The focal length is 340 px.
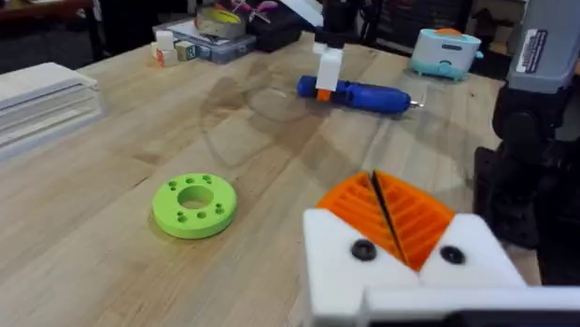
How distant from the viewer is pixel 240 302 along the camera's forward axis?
300mm

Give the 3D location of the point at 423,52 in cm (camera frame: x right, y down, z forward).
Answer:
(30.1, -25.0, 77.1)

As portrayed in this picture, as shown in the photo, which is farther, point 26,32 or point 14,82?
point 26,32

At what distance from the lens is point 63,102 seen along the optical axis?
0.471 metres

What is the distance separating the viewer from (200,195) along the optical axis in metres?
0.389

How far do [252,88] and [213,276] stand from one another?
0.410m

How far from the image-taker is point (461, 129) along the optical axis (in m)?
0.611

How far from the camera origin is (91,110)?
1.637ft

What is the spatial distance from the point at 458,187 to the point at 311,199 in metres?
0.214

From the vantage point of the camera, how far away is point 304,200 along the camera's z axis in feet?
1.359

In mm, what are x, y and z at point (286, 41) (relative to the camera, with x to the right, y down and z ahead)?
(-9, -302, 847)

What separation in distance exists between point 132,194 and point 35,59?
9.584 ft

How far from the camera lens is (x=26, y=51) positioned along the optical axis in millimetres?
2671

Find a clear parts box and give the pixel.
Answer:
[204,45]

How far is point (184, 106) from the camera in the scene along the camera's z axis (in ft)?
1.849

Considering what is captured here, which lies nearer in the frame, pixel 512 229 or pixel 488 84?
pixel 512 229

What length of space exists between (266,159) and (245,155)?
0.031 m

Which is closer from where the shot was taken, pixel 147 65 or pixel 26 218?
pixel 26 218
